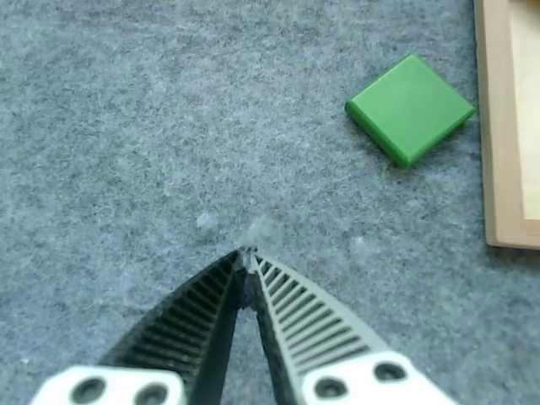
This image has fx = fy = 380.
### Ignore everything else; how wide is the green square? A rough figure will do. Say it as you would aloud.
thirty-five millimetres

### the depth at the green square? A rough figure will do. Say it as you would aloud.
one hundred forty-seven millimetres

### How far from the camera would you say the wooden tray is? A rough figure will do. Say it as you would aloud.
one hundred fifty-two millimetres

